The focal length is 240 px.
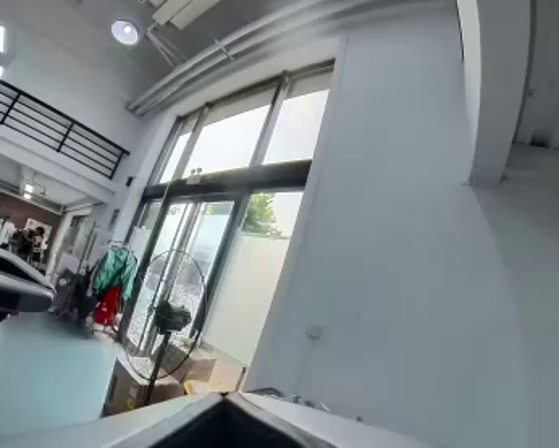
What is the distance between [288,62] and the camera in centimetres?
329.8

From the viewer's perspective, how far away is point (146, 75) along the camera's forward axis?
4.491 m

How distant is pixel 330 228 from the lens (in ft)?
5.781

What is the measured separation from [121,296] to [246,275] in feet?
6.337

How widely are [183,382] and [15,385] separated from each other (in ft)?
4.420

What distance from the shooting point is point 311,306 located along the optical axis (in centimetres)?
156.9

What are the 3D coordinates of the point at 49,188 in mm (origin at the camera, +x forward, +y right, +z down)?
(3835, -4746, -1001)

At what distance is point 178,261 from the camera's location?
112.51 inches

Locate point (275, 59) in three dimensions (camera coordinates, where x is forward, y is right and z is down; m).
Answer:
(3.269, 0.017, -2.330)

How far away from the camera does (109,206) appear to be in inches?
154.81

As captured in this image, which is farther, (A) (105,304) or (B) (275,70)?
(B) (275,70)

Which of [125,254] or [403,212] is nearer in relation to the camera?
[403,212]

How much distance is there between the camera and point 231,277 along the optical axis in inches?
93.76

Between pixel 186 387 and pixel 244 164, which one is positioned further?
pixel 244 164

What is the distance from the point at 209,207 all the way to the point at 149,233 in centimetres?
120.7

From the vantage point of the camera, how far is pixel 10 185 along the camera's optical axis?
11.287ft

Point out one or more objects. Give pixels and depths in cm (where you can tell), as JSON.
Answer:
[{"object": "standing fan", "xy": [176, 298]}, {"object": "white wall", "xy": [446, 293], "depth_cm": 124.8}]

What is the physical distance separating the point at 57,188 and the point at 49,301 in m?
5.762
